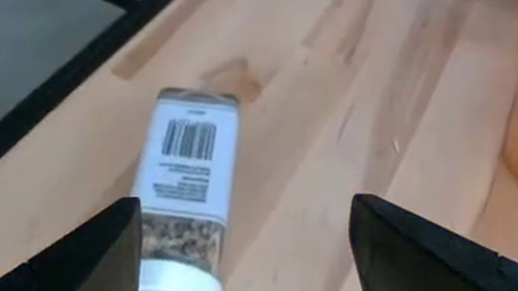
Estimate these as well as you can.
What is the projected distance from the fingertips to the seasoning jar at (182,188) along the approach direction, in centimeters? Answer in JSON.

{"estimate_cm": 9.5}

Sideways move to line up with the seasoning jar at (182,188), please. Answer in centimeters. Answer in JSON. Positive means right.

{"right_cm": -2.2}

